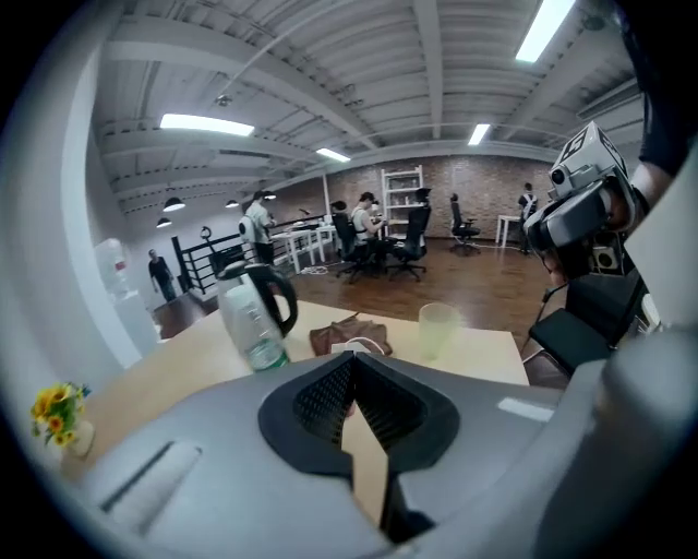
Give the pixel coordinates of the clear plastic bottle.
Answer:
(250, 322)

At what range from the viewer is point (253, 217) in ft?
7.505

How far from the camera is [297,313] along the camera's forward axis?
40.2 cm

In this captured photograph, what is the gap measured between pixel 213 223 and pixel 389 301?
5.447m

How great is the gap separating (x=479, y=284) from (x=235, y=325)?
2.624 meters

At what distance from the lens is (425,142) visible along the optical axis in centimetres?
317.2

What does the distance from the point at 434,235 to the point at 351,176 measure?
9.958 feet

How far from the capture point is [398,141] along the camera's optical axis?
3609 millimetres

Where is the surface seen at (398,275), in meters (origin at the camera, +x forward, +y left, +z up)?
(2.531, -0.745, 0.013)

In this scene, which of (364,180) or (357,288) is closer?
(357,288)

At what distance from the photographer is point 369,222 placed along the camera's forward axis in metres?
2.296

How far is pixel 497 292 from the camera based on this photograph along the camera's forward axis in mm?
1719

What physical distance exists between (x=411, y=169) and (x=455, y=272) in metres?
3.251

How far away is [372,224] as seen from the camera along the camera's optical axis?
231.8 cm

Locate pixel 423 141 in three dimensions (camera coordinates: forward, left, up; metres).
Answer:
(3.222, -1.800, 3.364)

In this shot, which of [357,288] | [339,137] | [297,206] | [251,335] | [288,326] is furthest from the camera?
[297,206]

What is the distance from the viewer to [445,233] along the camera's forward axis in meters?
4.245

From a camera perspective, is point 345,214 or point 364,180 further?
point 364,180
